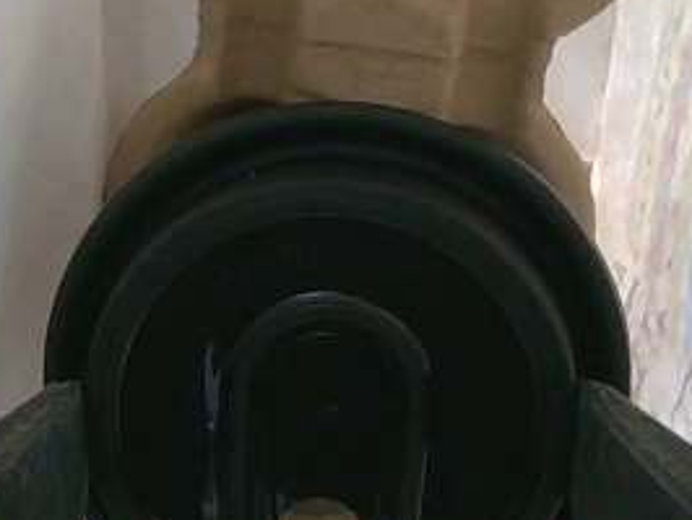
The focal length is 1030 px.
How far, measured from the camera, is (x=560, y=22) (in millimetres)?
148

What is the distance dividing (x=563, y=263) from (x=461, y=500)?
3.7cm

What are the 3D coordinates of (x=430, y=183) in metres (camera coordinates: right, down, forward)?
(0.011, -0.010, 0.137)

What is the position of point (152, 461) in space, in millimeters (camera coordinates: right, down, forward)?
(-28, 29, 148)

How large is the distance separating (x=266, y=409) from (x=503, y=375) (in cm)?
3.4

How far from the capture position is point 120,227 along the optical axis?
143 mm

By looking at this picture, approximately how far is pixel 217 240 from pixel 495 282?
0.122 ft

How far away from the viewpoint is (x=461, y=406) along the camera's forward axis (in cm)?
14.3

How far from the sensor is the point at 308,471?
0.150m

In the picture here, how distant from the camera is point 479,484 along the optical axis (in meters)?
0.145

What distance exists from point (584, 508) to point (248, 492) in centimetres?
4.7

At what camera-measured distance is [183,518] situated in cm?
15.1

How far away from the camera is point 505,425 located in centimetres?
14.2

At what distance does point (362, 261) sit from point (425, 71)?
0.031 metres

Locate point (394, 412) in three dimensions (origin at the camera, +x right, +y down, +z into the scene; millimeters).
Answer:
(7, 21, 143)

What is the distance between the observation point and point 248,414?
0.143 meters

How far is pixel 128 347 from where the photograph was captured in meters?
0.142
